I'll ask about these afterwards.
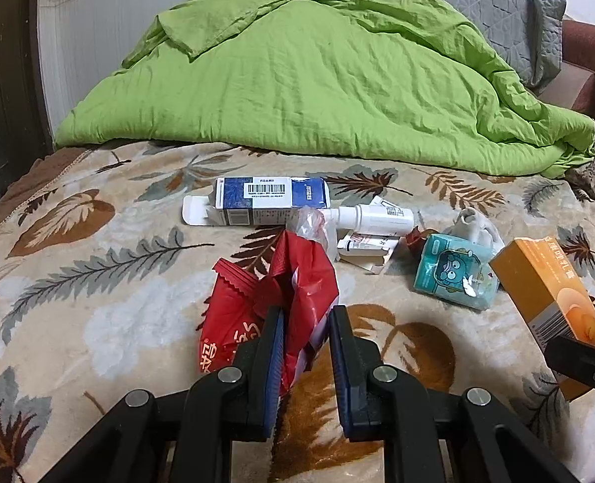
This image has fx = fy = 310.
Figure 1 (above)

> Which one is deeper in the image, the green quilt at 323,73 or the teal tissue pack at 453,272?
the green quilt
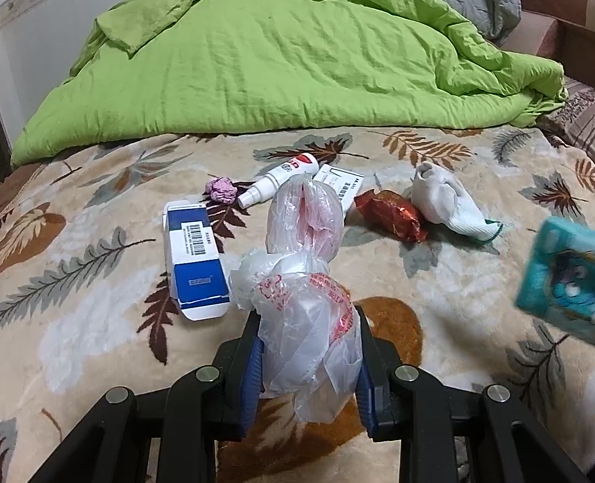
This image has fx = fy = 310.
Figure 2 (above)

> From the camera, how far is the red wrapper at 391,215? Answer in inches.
10.3 inches
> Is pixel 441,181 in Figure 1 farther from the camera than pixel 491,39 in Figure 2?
no
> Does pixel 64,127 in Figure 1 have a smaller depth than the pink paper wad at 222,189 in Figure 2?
no
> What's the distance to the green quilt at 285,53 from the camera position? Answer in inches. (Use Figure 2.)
19.7 inches
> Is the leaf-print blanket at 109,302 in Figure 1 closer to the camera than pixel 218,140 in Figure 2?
yes
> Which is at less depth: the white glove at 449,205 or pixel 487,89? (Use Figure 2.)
the white glove at 449,205
